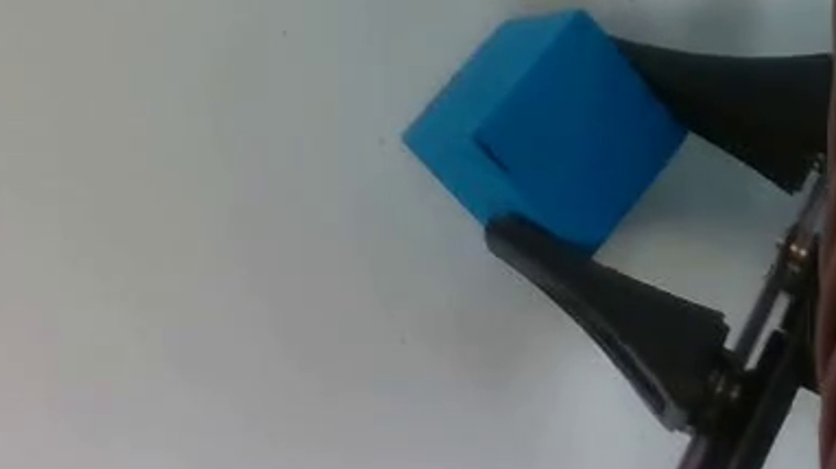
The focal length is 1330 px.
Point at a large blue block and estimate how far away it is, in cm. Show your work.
Location: (548, 131)
Edges: (473, 57), (626, 210)
Span in pixels = √((626 − 473)² + (210 − 57)²) = 216 px
Actual span ≈ 6.3 cm
Depth = focal length × actual span / span in pixels = 1330 × 6.3 / 216 = 38.8 cm
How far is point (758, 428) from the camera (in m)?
0.330
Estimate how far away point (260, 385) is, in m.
0.370
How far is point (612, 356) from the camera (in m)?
0.351
